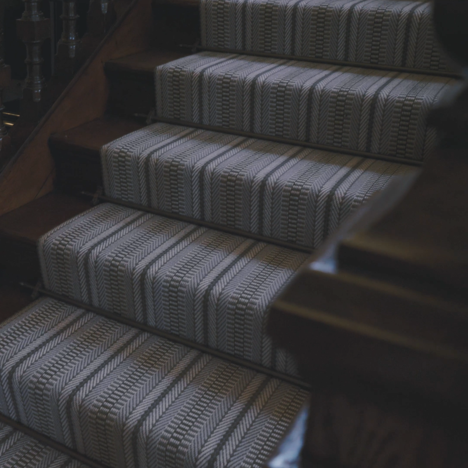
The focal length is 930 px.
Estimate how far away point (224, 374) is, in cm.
191.0
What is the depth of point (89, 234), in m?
2.146
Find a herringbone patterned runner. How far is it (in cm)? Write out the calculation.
Location: (241, 180)
Opposite edges: (102, 163), (410, 170)
Apparent size = sqrt((410 - 102)^2 + (170 - 163)^2) = 308 px
True size ≈ 70.3 cm
Distance = focal length * true size / apparent size = 930 * 70.3 / 308 = 212.3 cm
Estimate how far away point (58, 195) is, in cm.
242.8
